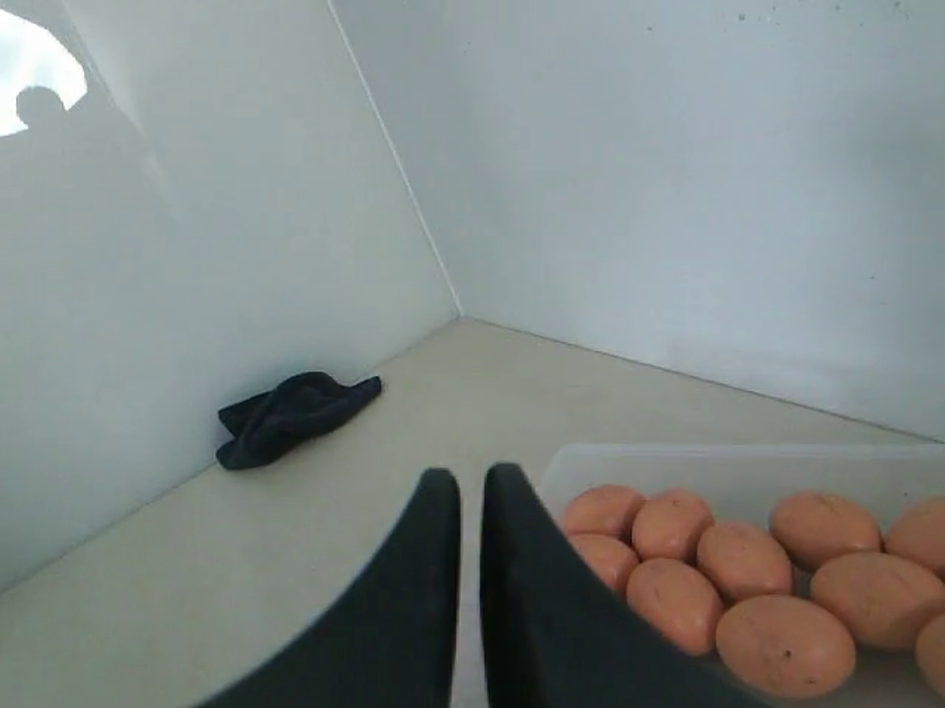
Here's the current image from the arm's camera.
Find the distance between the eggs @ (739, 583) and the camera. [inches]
About 14.3 in.
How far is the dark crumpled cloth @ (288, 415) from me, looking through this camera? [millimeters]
The dark crumpled cloth @ (288, 415) sits about 858 mm away.
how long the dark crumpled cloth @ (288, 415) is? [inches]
I'd put the dark crumpled cloth @ (288, 415) at 8.4 in.
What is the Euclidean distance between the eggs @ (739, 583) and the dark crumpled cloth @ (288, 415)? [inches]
About 23.8 in apart.
